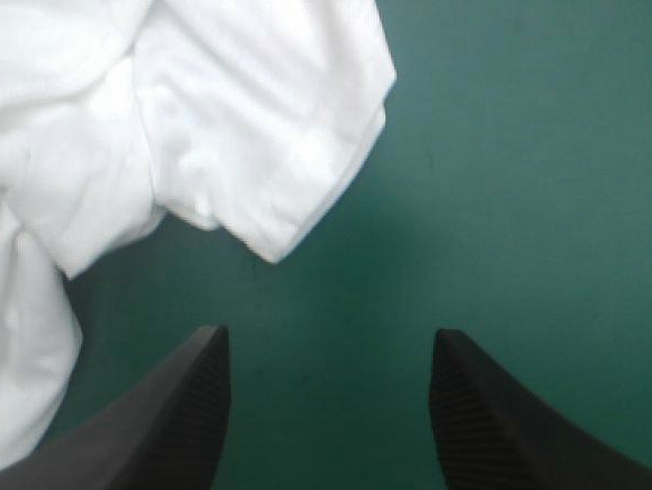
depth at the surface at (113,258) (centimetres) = 23.2
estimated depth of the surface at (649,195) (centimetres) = 22.8
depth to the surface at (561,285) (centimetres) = 23.4
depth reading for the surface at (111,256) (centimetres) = 23.1
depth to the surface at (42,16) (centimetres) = 21.2
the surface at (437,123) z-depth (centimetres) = 22.5
